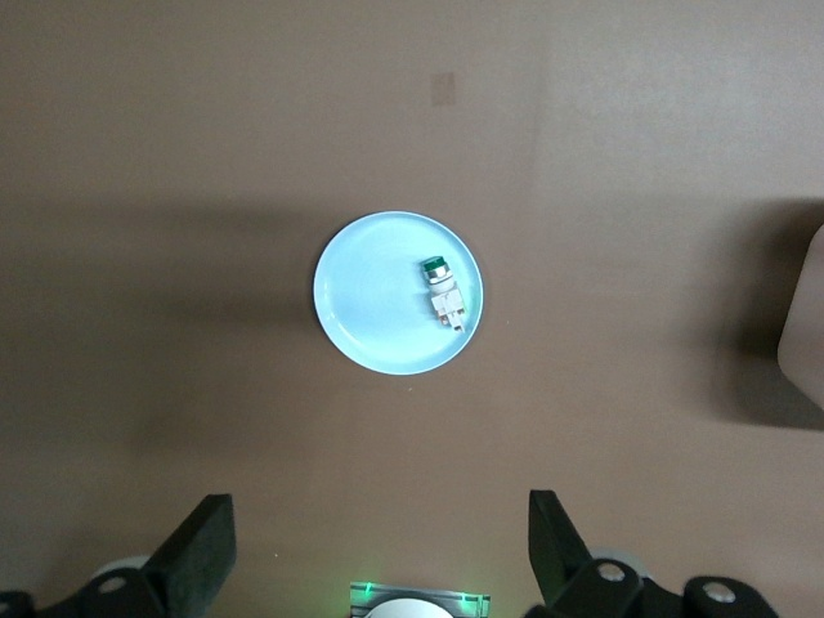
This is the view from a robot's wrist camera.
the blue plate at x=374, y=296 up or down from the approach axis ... up
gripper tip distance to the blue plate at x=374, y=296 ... 40.2 cm
